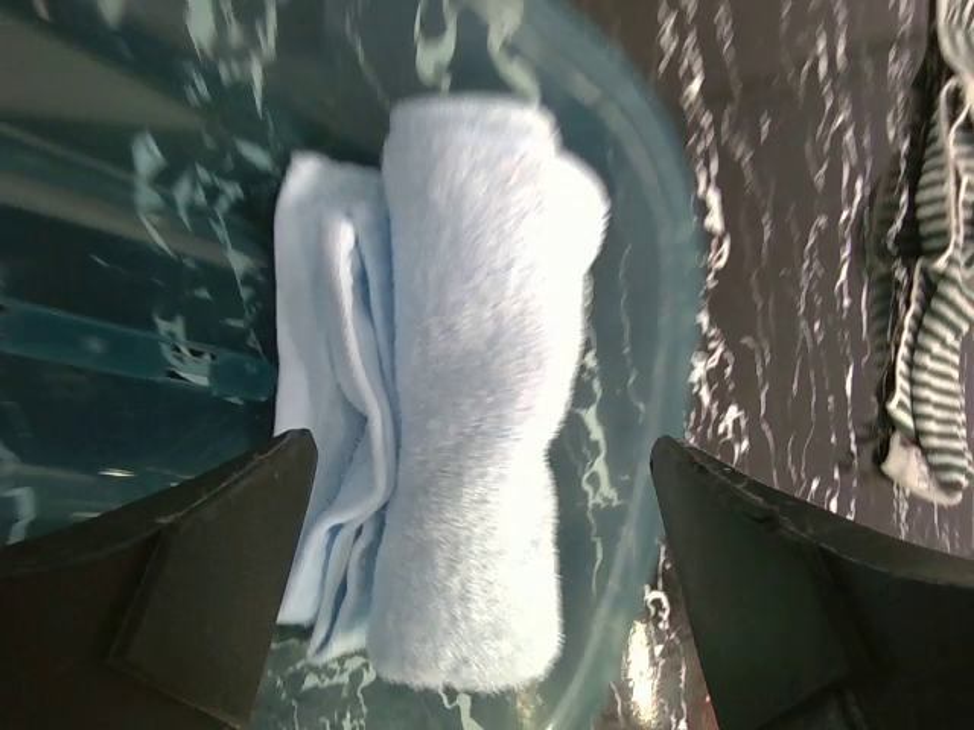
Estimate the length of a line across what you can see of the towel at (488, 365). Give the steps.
Real span ≈ 18.2 cm
Edge pixels: (479, 691), (497, 98)
Apparent span = √((497 - 479)² + (691 - 98)²) = 593 px
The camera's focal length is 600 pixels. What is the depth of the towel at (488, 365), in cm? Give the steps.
Depth = focal length × real span / apparent span = 600 × 18.2 / 593 = 18.4 cm
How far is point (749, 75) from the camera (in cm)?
37.7
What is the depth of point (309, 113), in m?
0.21
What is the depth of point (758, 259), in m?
0.40
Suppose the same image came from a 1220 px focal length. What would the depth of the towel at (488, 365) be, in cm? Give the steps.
Depth = focal length × real span / apparent span = 1220 × 18.2 / 593 = 37.4 cm
